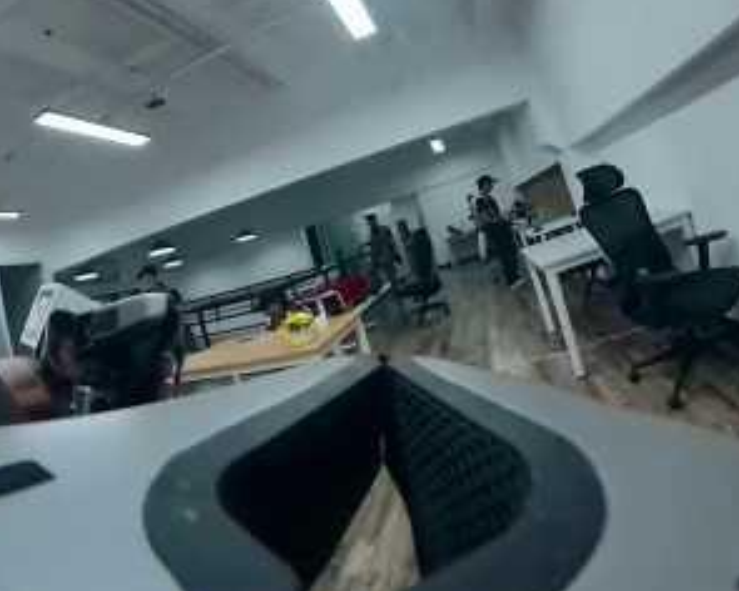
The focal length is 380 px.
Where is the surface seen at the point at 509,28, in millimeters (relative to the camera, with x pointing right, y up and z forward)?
(1494, 2679, 3094)

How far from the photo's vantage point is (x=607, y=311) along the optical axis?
2.868 meters

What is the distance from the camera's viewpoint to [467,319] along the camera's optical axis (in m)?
4.248

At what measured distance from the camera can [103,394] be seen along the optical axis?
1.071 ft

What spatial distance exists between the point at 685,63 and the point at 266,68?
153.07 inches

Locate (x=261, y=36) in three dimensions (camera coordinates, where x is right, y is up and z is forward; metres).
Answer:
(-1.071, 2.383, 2.930)

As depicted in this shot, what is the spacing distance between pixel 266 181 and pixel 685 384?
4.180 metres

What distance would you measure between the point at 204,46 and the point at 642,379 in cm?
411.2

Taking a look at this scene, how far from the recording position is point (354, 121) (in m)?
3.794

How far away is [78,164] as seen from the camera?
482.1cm

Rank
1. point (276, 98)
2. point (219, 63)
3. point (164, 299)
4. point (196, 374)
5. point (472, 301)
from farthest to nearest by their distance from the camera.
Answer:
point (472, 301) > point (276, 98) > point (219, 63) > point (196, 374) > point (164, 299)

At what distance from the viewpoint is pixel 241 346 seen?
2.349 m

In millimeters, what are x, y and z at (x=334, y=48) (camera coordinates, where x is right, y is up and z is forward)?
(-404, 2599, 3440)

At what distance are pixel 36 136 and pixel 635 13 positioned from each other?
6.305 metres

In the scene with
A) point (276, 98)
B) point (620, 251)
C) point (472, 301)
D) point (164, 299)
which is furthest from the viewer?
point (472, 301)

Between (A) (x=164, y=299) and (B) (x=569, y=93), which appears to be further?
(B) (x=569, y=93)

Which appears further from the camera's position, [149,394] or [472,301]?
[472,301]

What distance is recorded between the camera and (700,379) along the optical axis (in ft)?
5.124

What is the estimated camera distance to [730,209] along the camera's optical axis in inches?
54.40

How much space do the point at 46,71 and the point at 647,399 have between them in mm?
5341

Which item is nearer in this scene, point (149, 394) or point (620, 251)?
point (149, 394)

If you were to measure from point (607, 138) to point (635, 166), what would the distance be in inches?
17.10

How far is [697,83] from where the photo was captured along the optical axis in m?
1.214
